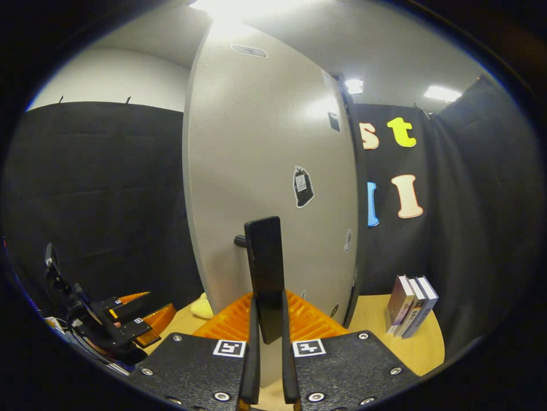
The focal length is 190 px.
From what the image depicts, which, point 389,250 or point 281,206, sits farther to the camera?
point 389,250

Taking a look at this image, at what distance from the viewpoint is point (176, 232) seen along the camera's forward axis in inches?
27.26

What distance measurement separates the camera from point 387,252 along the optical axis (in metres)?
0.71

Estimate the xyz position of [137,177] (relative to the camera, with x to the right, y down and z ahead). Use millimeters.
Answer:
(-531, -127, 556)

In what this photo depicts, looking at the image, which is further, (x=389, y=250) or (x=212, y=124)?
(x=389, y=250)

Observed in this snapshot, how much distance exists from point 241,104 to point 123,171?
2.179ft

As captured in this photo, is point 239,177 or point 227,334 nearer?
point 227,334

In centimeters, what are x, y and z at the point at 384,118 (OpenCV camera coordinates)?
(52.9, -47.3, 65.4)

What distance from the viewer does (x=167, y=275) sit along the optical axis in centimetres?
64.8

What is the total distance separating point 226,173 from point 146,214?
668 millimetres

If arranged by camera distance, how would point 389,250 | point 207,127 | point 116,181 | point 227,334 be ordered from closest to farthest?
point 227,334 < point 207,127 < point 116,181 < point 389,250

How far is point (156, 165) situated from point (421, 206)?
119.9 centimetres

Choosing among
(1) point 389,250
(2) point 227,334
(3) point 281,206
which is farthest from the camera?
(1) point 389,250

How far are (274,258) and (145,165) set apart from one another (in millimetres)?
715

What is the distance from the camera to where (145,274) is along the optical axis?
0.57 meters

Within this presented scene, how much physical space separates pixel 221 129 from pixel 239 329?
0.505ft

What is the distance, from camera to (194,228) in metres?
0.11

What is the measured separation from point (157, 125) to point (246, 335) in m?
0.83

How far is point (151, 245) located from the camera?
1.992 ft

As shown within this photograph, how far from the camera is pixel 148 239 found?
0.60 m

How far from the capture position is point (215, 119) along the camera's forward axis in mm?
118

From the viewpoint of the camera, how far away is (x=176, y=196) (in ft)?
2.25

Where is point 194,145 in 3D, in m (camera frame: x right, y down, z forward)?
(-0.052, -0.045, 0.105)
